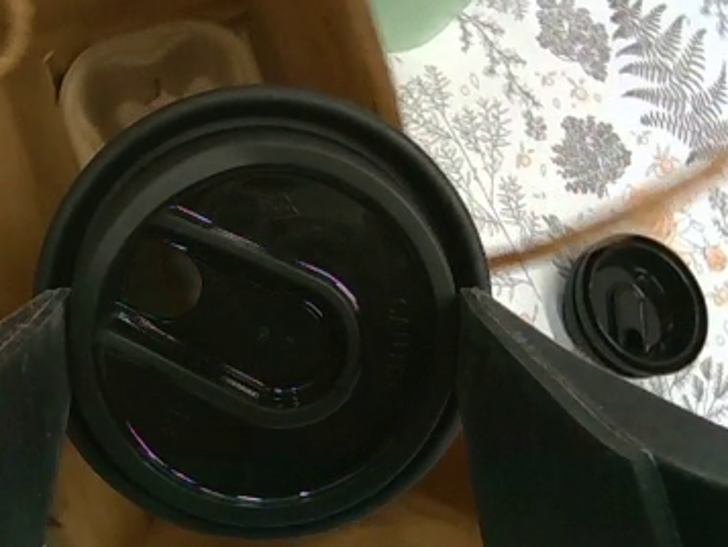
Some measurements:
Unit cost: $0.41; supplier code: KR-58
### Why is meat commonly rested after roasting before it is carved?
Resting helps the meat retain more of its juices when it is carved.

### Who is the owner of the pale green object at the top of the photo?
Cannot be determined from the photo

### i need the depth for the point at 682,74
roughly 612 millimetres

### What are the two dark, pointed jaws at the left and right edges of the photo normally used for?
Gripping and holding objects

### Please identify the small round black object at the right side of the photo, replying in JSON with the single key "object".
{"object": "black cup lid"}

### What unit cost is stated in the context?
$0.41

